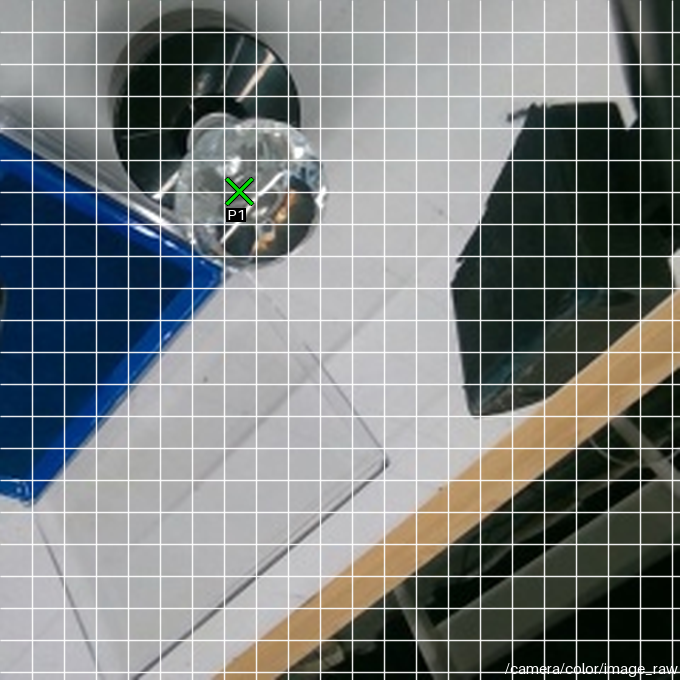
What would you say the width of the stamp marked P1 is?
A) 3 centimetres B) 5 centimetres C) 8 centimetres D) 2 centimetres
B
